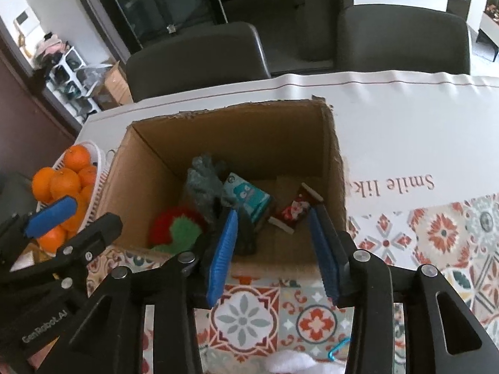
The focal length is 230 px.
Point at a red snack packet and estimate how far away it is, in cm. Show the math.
Location: (307, 198)
Edge pixels: (279, 227), (314, 190)
Size in the image = √((314 - 279)² + (227 - 190)²) = 51 px
Physical size ≈ 6.5 cm
Depth = focal length × physical size / size in the image = 230 × 6.5 / 51 = 29.3 cm
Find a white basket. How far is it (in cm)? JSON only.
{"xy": [98, 152], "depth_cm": 34.7}
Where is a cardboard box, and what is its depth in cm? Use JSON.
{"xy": [278, 145], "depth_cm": 26.3}
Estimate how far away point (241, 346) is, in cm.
21.5
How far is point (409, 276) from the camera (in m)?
0.066
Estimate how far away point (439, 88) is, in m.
0.377
